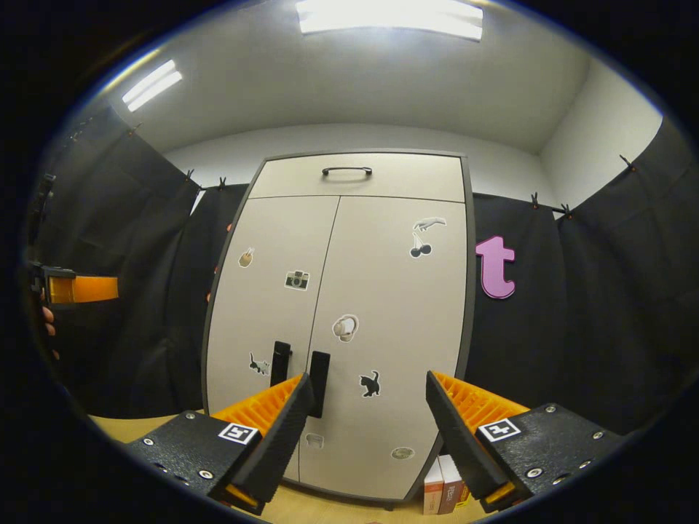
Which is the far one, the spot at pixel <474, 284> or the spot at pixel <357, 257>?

the spot at pixel <357, 257>

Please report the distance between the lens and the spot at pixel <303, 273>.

44.4cm

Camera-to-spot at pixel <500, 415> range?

6.9cm

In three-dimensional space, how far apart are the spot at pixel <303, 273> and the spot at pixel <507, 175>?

200.1cm

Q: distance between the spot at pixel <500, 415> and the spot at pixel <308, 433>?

40.6cm

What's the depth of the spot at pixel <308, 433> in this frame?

32.0cm

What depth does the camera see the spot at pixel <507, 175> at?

154.3cm

